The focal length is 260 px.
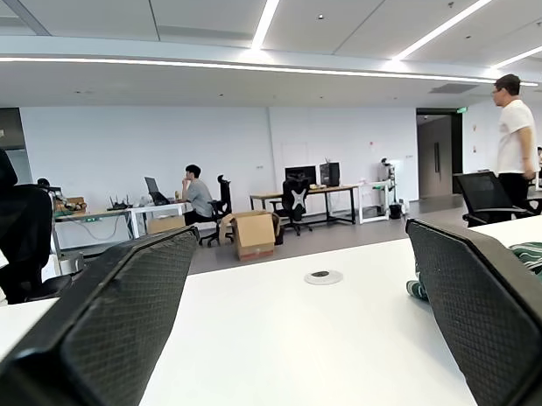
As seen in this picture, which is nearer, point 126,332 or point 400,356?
point 126,332

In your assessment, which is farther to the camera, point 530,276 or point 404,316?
point 404,316

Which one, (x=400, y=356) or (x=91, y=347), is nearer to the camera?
(x=91, y=347)

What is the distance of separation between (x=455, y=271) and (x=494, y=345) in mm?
18

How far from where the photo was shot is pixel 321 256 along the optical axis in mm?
594

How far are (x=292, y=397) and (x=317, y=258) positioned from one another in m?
0.374

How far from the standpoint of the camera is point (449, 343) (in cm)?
7.2

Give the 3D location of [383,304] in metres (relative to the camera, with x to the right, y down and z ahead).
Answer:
(0.161, 0.144, 0.363)

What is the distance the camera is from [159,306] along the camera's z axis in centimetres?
7.4

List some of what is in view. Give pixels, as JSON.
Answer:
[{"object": "long desk", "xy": [343, 190]}, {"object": "brown cardboard box", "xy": [256, 237]}, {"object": "grey floor", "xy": [343, 239]}]

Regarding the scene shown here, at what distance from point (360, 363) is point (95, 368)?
10.56 inches

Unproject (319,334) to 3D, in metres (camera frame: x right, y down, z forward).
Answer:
(0.058, 0.159, 0.309)

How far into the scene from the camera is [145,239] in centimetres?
7.5

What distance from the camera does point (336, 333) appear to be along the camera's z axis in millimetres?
306

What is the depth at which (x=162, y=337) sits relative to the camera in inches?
2.93

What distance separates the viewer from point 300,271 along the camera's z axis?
0.519 m

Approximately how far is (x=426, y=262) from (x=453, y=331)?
2.1 cm

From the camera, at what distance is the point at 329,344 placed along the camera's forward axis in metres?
0.288
